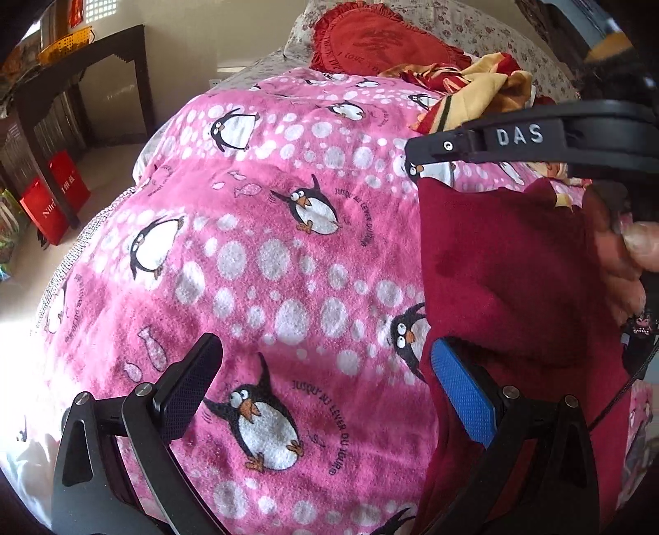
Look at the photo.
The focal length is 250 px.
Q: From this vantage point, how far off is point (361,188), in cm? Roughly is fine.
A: about 19 cm
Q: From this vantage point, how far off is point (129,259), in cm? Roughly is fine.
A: about 13 cm
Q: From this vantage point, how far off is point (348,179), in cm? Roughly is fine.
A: about 19 cm
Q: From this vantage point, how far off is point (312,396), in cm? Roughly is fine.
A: about 12 cm
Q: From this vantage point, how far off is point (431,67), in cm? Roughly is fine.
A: about 34 cm
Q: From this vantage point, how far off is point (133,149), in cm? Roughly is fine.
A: about 113 cm
